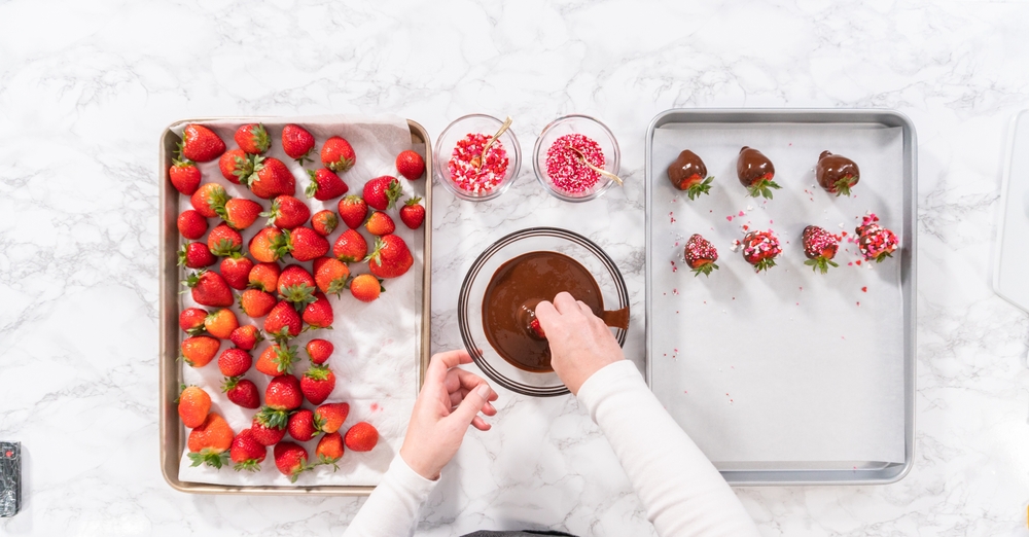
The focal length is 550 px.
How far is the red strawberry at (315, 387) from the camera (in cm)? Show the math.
Endpoints: (317, 364), (317, 405)
Actual span ≈ 6.9 cm
Span in the image = 405 − 364 = 41 px
Depth = focal length × actual span ÷ span in the image = 550 × 6.9 ÷ 41 = 92.6 cm
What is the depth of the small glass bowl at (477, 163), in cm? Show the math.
Endpoints: (433, 157), (521, 157)
Actual span ≈ 16.0 cm
Span in the image = 521 − 433 = 88 px
Depth = focal length × actual span ÷ span in the image = 550 × 16.0 ÷ 88 = 100.0 cm
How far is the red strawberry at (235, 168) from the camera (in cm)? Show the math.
Endpoints: (235, 149), (235, 184)
Actual span ≈ 6.0 cm
Span in the image = 184 − 149 = 35 px
Depth = focal length × actual span ÷ span in the image = 550 × 6.0 ÷ 35 = 94.3 cm
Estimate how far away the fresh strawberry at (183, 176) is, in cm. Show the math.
Endpoints: (186, 161), (186, 195)
Actual span ≈ 5.8 cm
Span in the image = 195 − 161 = 34 px
Depth = focal length × actual span ÷ span in the image = 550 × 5.8 ÷ 34 = 93.8 cm
